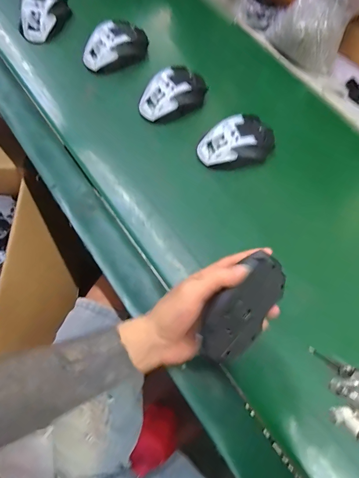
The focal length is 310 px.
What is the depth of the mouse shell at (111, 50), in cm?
53.3
